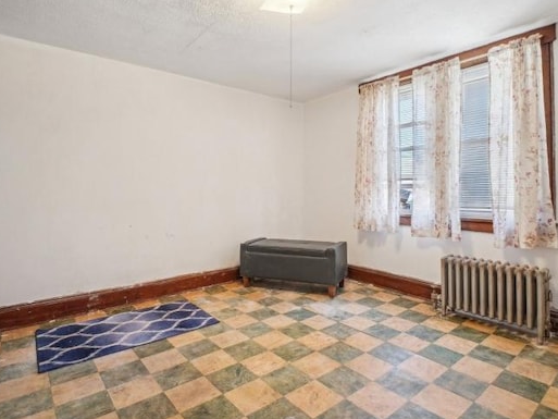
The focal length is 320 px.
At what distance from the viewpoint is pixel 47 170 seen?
3.16 m

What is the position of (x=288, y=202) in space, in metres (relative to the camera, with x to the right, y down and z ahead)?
(0.16, -0.10, 4.81)

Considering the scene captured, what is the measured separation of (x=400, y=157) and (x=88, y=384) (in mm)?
3415

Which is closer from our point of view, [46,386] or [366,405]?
[366,405]

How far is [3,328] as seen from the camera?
115 inches

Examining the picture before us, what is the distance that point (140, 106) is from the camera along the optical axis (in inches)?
142

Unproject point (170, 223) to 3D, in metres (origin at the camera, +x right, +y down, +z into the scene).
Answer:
(-1.24, 0.16, 3.82)

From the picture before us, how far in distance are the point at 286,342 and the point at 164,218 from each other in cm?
209

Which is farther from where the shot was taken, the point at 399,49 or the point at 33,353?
the point at 399,49

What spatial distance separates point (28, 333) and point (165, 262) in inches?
51.2

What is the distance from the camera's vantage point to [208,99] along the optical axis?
13.4 ft

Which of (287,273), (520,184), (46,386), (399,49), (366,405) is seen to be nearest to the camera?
(366,405)

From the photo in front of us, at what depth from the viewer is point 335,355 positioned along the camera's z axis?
7.42 ft

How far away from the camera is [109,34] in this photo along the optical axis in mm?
2887

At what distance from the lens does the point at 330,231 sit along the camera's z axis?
4.53m

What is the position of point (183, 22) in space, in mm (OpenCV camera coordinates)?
(-747, -1482, 2632)

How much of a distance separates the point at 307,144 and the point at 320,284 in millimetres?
2221

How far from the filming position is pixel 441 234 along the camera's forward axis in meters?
3.05

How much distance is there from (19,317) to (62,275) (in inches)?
17.4

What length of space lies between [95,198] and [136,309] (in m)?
1.19

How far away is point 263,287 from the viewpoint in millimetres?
3973

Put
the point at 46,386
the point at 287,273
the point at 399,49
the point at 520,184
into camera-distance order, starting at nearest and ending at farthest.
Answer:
the point at 46,386
the point at 520,184
the point at 399,49
the point at 287,273
